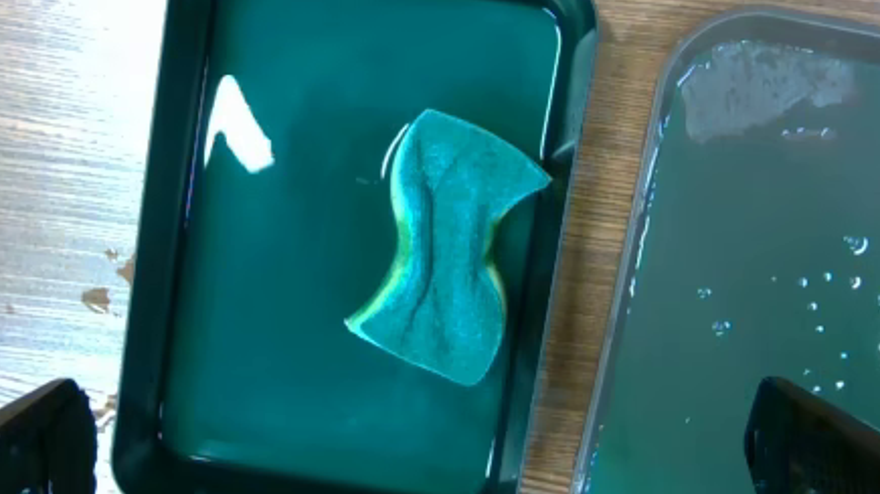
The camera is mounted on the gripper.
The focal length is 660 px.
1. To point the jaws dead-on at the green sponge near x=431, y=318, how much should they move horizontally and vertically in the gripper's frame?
right 0.005 meters, down 0.117 meters
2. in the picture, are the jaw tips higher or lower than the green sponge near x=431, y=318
lower
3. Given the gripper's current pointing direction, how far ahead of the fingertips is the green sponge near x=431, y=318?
0.172 meters
